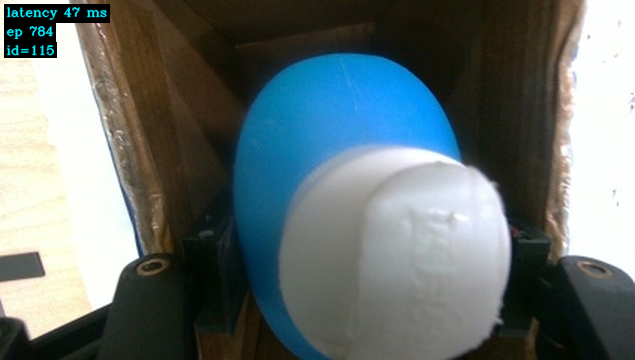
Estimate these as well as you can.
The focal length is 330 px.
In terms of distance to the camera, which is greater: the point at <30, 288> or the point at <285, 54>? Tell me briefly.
Farther: the point at <30, 288>
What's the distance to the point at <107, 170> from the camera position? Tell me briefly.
Estimated at 0.227 m.
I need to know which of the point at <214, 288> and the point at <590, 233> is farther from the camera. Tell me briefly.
The more distant is the point at <590, 233>.
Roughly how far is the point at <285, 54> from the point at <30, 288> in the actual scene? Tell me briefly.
The distance is about 0.269 m.
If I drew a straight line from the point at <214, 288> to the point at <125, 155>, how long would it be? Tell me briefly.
My estimate is 0.034 m.
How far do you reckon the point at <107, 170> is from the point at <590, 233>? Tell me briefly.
0.379 m
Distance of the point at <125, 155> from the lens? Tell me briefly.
It's roughly 0.067 m from the lens.
